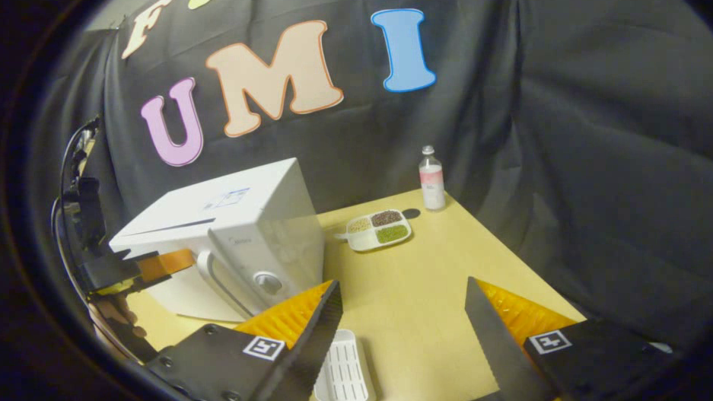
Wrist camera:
In camera coordinates, the spot at (583,109) has a depth of 401 mm.
The Euclidean distance from the spot at (303,310) to the spot at (449,254) measures 422 mm.
Measured point to point, the spot at (464,116) and the spot at (583,109) are 385 mm apart.
The picture puts the spot at (514,141) at a depth of 704 mm.
For the spot at (296,193) versus the spot at (557,230), the deeper object is the spot at (557,230).
